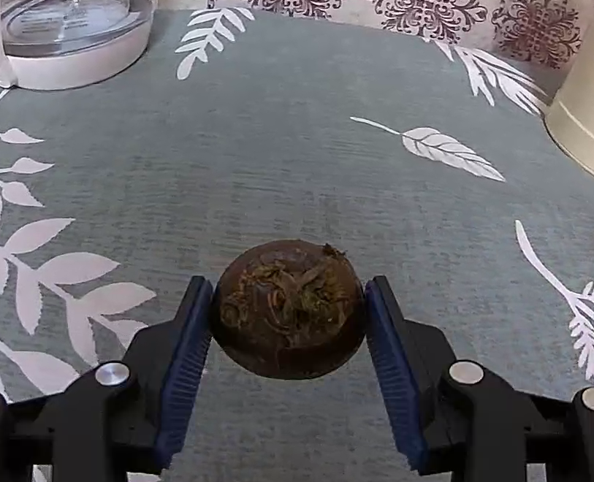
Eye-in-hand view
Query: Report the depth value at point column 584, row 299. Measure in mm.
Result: 217 millimetres
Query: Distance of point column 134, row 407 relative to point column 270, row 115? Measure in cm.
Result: 24.3 centimetres
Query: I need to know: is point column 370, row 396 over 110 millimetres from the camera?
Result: Yes
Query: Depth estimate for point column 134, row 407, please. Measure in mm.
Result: 76 millimetres
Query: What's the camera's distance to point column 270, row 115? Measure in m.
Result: 0.290 metres
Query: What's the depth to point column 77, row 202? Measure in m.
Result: 0.213 metres
